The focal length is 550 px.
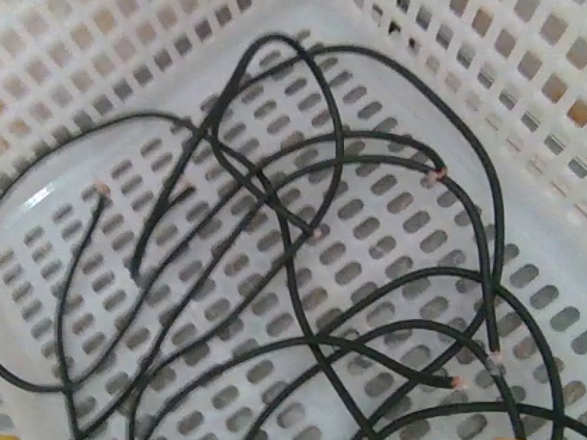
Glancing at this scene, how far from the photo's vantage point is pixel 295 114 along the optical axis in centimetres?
22.7

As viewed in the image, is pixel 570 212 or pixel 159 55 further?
pixel 159 55

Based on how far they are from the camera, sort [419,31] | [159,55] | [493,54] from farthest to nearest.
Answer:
[159,55] → [419,31] → [493,54]

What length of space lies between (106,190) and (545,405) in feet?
0.599

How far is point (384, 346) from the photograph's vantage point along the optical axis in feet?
0.632

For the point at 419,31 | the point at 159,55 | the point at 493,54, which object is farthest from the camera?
the point at 159,55

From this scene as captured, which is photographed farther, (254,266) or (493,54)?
(254,266)

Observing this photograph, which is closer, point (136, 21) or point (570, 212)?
point (570, 212)

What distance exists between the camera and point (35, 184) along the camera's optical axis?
228mm

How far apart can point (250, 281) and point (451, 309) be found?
7.3 centimetres

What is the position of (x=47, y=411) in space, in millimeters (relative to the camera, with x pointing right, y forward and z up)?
(-94, 198, -73)

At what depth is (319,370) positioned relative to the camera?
189mm

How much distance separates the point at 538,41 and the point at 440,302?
8.7 cm

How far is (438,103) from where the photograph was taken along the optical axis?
20.8cm

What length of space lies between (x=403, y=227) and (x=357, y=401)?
0.065m

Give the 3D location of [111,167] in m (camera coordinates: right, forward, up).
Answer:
(-0.077, 0.230, 0.022)

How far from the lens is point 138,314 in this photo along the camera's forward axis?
0.684ft

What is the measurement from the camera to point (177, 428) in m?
0.193

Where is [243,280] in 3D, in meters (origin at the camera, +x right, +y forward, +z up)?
(-0.019, 0.207, -0.023)

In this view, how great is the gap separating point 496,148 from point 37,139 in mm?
178

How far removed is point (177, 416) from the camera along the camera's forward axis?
0.636 ft

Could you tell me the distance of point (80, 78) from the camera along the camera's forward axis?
0.708 ft

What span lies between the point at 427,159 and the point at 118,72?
0.420 ft
